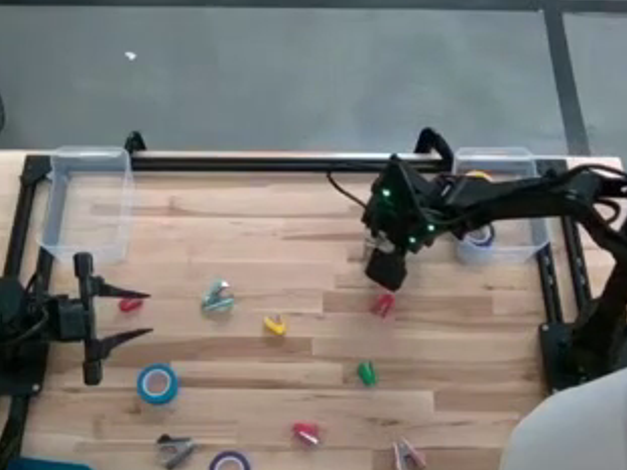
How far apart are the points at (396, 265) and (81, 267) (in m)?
0.480
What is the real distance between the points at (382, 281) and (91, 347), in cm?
45.4
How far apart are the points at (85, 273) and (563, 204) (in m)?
0.610
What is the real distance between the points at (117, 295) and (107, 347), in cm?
7.3
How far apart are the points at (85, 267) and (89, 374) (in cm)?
14.4
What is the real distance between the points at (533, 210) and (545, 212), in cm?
1.6
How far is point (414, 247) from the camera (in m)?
1.041
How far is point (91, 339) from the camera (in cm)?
89.4
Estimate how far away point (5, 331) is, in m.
0.815
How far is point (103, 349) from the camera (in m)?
0.873
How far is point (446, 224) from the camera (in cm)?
89.1
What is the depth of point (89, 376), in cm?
86.6
